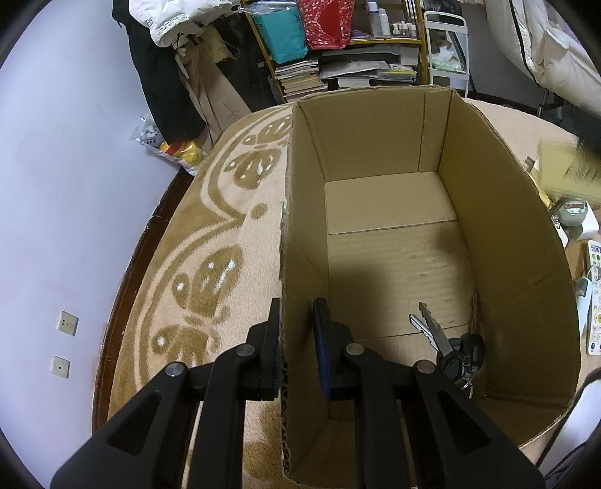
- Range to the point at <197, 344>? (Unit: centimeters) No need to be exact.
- That's 23 cm.
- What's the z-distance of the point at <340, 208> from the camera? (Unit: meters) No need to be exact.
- About 0.24 m from the camera.
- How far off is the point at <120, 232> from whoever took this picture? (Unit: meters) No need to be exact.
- 0.83 m.
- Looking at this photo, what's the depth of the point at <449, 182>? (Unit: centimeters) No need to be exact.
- It's about 20 cm away.
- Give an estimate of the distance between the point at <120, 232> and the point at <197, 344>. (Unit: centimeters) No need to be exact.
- It's about 94 cm.
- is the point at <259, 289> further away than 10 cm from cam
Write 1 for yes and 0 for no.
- 1
